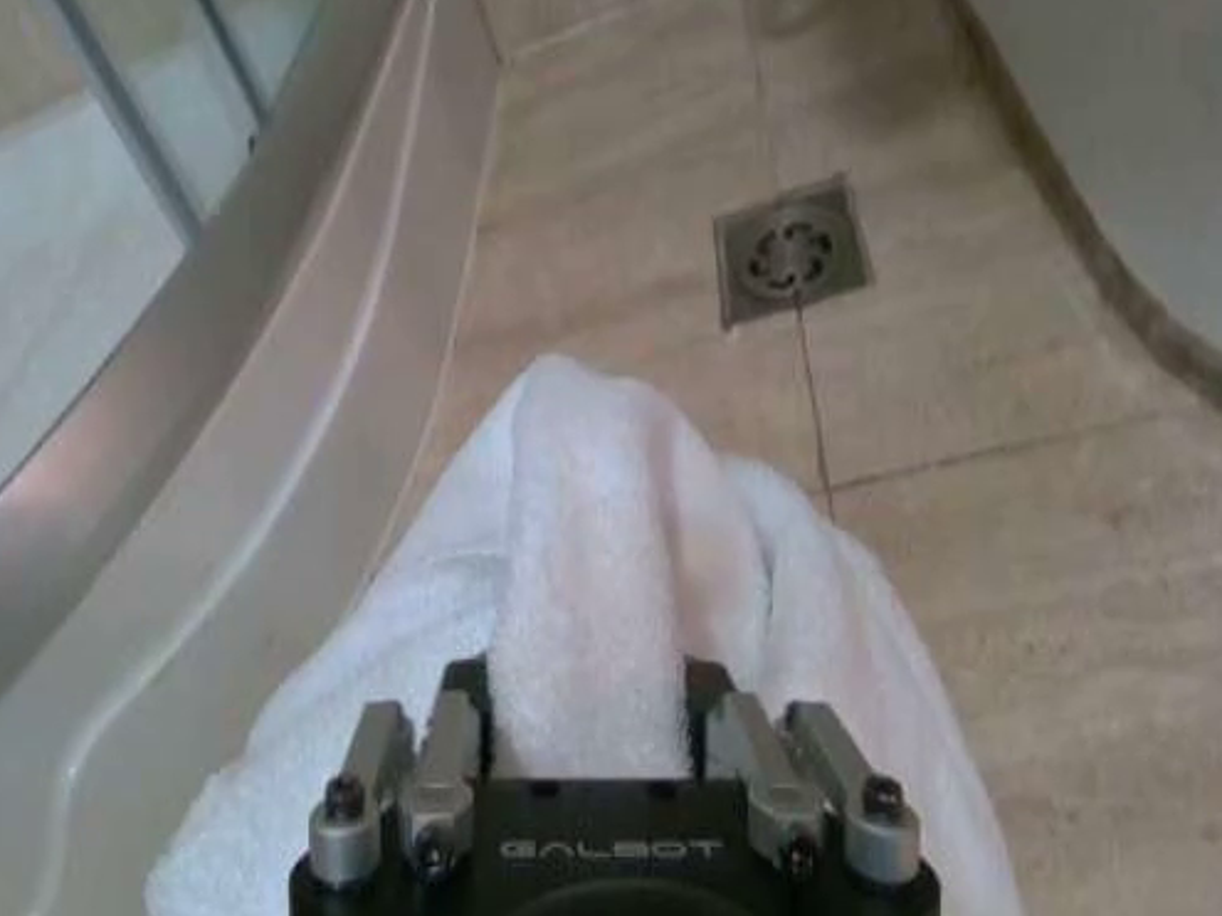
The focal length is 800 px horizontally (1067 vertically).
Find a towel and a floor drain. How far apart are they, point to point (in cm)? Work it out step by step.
Towel: at (588, 549), depth ≈ 20.4 cm
Floor drain: at (791, 250), depth ≈ 56.3 cm
Difference across the image ≈ 20.0 cm
Depth difference = 56.3 - 20.4 = 35.9 cm
Total distance = √(difference across the image² + depth difference²) = √(20.0² + 35.9²) = 41.1 cm
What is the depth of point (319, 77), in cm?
57.8
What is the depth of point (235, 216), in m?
0.492
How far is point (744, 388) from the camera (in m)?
0.509
